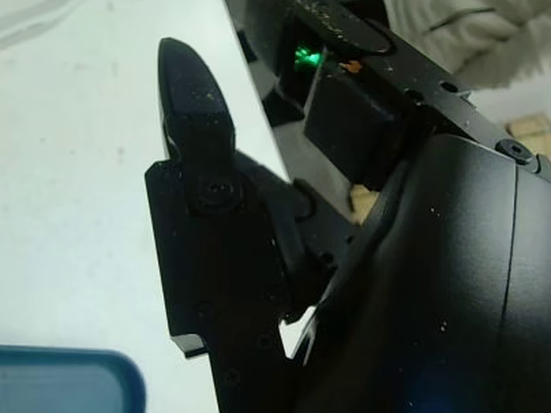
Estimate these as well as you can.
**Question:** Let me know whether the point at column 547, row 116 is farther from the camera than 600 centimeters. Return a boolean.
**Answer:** False

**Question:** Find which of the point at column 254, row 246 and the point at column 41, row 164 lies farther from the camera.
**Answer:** The point at column 41, row 164

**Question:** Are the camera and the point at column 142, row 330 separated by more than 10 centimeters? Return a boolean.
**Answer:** True

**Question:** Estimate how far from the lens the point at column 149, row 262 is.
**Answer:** ~30.0 centimeters

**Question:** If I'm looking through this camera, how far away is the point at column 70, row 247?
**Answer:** ~25.1 centimeters

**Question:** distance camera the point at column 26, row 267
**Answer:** ~22.8 centimeters

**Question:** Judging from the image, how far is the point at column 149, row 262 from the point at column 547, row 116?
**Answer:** ~289.1 centimeters

